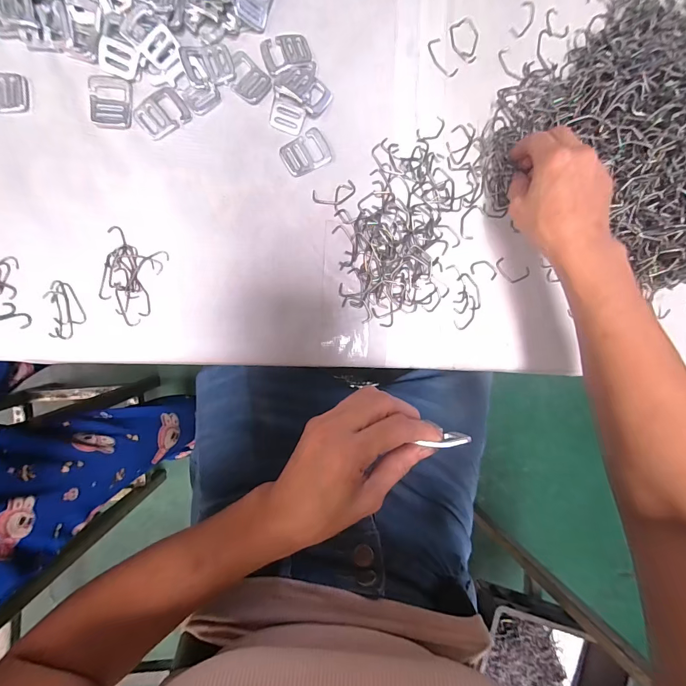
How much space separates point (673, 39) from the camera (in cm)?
36.8

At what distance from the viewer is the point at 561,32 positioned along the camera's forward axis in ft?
1.219

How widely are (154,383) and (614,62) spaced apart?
1.157 metres

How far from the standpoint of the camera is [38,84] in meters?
0.308

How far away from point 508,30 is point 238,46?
0.273 meters

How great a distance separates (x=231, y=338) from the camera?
326 mm

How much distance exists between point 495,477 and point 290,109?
1269 mm

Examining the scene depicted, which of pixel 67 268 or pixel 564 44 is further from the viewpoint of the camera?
pixel 564 44

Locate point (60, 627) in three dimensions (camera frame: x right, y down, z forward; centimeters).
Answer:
(-18.5, 18.6, 23.2)

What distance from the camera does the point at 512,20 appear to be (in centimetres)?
36.5

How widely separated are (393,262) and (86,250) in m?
0.276

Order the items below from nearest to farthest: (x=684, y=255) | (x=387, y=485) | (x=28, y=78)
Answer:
(x=387, y=485) < (x=28, y=78) < (x=684, y=255)

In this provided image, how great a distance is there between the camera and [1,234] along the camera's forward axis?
0.307 meters

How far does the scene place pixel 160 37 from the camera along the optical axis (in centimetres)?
31.0

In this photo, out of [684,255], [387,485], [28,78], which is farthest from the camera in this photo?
[684,255]

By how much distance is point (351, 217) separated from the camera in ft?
1.128

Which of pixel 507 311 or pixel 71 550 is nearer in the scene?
pixel 507 311

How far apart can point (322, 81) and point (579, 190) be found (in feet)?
0.817

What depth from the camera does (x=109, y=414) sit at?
547 mm

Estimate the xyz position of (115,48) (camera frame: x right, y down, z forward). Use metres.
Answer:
(-0.196, -0.253, 0.305)

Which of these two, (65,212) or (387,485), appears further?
(65,212)

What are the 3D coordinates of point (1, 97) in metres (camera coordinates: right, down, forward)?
(-0.292, -0.210, 0.304)

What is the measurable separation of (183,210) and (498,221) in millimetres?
309
